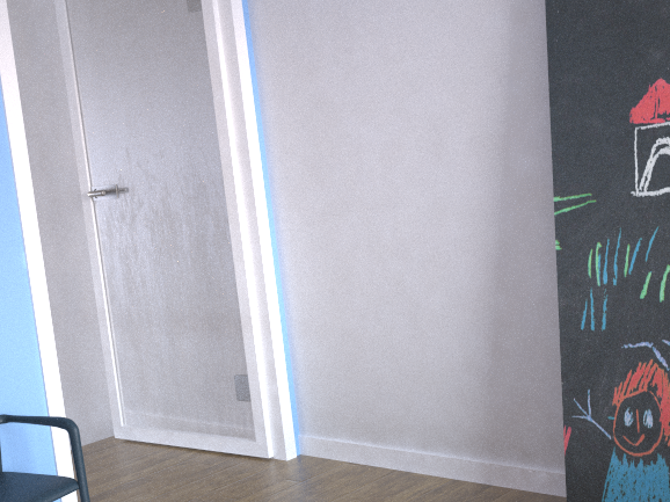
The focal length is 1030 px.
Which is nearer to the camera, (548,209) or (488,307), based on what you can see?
(548,209)

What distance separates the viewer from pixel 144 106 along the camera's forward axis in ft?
13.5

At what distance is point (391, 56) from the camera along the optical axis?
3.42 meters

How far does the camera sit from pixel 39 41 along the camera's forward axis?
479cm

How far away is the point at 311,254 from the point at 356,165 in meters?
0.41

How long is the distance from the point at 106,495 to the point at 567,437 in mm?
1731

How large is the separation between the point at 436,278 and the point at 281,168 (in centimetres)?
79

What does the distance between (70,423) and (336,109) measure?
1.48 m

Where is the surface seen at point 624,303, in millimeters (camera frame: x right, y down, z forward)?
(781, 141, 2798)

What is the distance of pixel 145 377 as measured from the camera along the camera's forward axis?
4346 mm

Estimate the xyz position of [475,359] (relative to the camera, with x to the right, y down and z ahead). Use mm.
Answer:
(459, 356, 3362)

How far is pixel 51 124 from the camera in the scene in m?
4.82

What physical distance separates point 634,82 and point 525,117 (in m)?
0.43

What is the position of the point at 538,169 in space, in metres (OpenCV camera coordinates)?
(0.61, -0.24, 3.11)

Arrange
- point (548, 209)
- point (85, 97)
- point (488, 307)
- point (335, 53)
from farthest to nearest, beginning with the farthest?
1. point (85, 97)
2. point (335, 53)
3. point (488, 307)
4. point (548, 209)

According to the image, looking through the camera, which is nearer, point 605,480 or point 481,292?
point 605,480

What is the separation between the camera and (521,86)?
3.10 metres

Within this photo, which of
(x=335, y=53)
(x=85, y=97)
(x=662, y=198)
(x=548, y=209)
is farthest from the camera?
(x=85, y=97)

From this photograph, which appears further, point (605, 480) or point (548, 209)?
point (548, 209)

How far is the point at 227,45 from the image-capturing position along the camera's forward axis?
380 centimetres

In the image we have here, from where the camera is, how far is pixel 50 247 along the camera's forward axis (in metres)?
4.99

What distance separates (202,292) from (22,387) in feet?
3.53

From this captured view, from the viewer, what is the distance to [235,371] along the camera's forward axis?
4001mm
